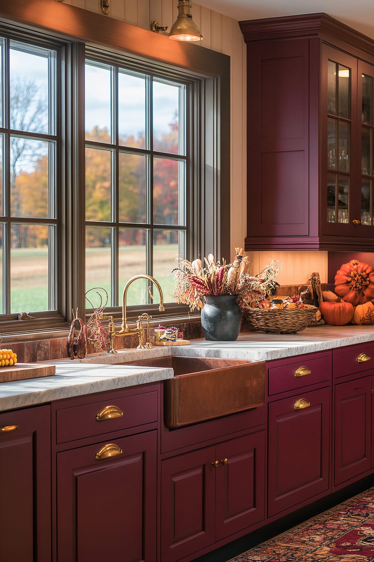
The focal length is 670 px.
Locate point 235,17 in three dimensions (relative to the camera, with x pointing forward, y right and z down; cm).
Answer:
(391, 28, -153)

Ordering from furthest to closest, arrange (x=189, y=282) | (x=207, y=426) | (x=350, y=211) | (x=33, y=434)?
(x=350, y=211) → (x=189, y=282) → (x=207, y=426) → (x=33, y=434)

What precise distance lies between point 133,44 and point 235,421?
6.10ft

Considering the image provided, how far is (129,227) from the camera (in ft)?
11.3

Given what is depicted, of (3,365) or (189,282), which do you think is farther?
(189,282)

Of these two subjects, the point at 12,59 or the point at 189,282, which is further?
the point at 189,282

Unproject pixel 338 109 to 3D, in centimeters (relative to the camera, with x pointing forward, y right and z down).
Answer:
(415, 93, -106)

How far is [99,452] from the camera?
231cm

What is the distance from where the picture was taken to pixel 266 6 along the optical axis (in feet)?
12.3

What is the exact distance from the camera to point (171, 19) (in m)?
3.56

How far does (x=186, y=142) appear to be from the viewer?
12.6 ft

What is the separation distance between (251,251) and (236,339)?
0.82 metres

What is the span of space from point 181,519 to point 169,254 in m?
1.54

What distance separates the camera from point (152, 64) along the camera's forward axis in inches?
138

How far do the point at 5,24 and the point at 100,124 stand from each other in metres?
0.68

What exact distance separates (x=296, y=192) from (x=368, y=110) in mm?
950

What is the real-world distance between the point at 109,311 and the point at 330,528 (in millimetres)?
1549

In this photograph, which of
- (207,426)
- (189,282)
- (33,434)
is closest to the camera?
(33,434)

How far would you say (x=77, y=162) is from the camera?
121 inches

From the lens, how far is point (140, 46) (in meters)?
3.32

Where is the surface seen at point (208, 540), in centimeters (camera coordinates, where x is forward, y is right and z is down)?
(277, 9, 106)

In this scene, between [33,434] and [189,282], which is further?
[189,282]

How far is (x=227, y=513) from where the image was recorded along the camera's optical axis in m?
2.88
